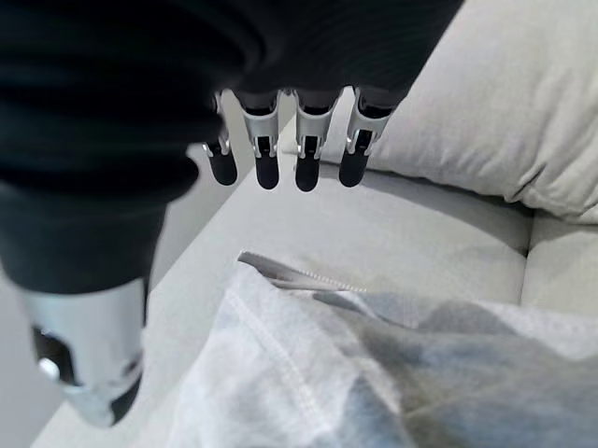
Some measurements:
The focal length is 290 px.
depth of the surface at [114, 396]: 7.2 cm
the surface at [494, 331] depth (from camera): 20.2 cm
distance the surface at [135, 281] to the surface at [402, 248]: 36.4 cm
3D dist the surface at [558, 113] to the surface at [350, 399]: 33.2 cm
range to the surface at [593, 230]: 30.0 cm
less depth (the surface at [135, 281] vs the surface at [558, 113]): the surface at [135, 281]
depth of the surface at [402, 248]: 37.7 cm
